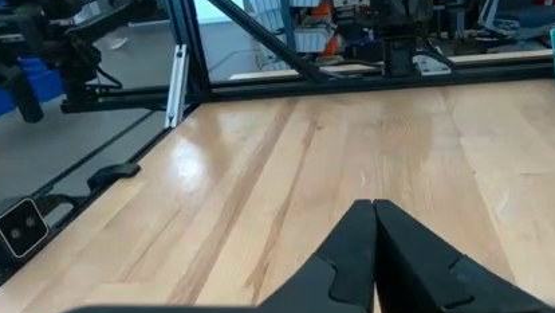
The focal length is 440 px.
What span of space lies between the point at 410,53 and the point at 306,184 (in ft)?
1.15

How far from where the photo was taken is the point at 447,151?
1.565ft

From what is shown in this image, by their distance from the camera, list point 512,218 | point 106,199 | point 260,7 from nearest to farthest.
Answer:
point 512,218 < point 106,199 < point 260,7

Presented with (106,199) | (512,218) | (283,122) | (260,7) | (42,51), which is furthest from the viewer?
(260,7)

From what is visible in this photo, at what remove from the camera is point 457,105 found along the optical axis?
1.953 ft

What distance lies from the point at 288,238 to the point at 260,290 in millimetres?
65

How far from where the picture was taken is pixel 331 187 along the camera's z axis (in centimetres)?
45.1

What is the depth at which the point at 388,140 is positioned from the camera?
0.53 m

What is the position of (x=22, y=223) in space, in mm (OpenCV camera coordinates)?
(-227, 60, 419)

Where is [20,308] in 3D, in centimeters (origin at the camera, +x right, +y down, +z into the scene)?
(-19.7, 11.7, 36.3)

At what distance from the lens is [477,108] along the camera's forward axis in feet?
1.88

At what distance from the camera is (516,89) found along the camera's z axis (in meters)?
0.61

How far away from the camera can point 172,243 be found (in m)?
0.41

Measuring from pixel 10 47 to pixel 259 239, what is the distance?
24.38 inches

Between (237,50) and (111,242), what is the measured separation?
3.20 m

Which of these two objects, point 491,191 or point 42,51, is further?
point 42,51

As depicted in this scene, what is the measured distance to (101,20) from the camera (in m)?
0.77

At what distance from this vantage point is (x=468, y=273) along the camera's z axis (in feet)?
0.21

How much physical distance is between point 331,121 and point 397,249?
21.37 inches

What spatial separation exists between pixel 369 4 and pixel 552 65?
0.33m

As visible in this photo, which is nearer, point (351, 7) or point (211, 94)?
point (351, 7)

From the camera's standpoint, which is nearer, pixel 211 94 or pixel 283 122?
pixel 283 122

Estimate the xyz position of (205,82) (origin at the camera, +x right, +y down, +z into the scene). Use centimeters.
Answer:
(-12.3, -13.0, 77.6)
